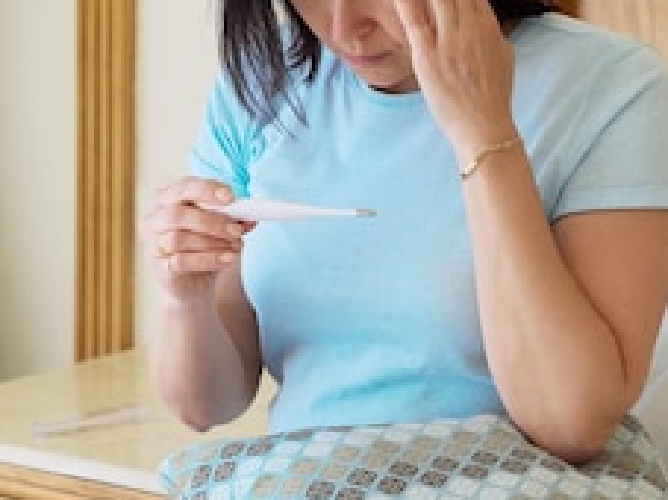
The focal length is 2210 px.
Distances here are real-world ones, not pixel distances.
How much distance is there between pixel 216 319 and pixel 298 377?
89 millimetres

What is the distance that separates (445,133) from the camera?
5.44 ft

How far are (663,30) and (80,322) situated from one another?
2.93 feet

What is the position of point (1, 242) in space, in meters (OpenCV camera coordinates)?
(-0.44, -0.01, 2.90)

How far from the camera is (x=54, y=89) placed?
2.82 metres

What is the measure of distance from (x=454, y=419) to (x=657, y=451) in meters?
0.29

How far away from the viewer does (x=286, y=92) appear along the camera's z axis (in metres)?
1.87

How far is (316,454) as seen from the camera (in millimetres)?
1562

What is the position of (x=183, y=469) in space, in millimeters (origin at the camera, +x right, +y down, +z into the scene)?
(-109, 159, 1607)

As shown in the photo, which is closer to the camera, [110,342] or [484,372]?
[484,372]

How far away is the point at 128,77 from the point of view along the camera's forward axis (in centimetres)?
275

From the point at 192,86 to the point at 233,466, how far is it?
1.18m

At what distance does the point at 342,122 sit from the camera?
6.03 ft

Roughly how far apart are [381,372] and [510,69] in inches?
10.4

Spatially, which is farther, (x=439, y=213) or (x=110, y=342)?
(x=110, y=342)

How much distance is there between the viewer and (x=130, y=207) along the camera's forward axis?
9.15 feet

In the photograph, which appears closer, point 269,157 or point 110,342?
point 269,157

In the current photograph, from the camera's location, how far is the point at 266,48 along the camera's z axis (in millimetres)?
1858

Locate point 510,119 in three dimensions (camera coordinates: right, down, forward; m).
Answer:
(0.13, -0.10, 1.67)

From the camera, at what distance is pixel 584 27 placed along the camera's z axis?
5.90ft

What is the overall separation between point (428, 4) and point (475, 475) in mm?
367
